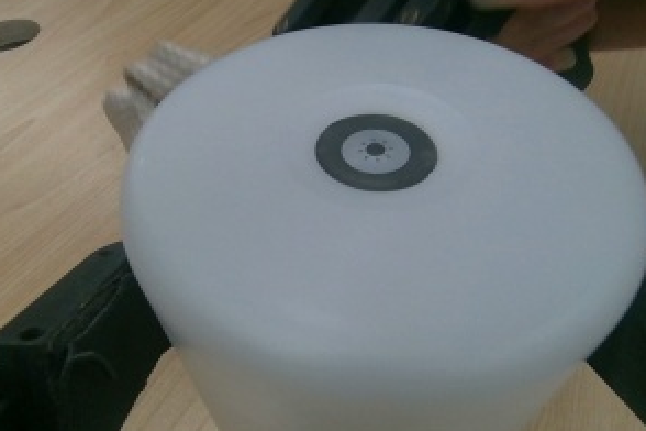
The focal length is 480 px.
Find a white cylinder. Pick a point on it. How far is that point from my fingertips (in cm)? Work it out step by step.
Where the fingertips would meet: at (355, 262), depth ~ 11.4 cm
White cylinder: at (387, 297), depth ~ 5.1 cm
Ahead = object depth - fingertip depth = 5.1 - 11.4 = -6.3 cm
Right of the fingertips ~ -0.2 cm
Down from the fingertips ~ 0.0 cm
Straight-line distance = sqrt(ahead**2 + right**2 + down**2) = sqrt((-6.3)**2 + (-0.2)**2 + 0.0**2) = 6.3 cm
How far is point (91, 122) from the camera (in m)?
0.280
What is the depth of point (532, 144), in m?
0.067
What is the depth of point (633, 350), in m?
0.074
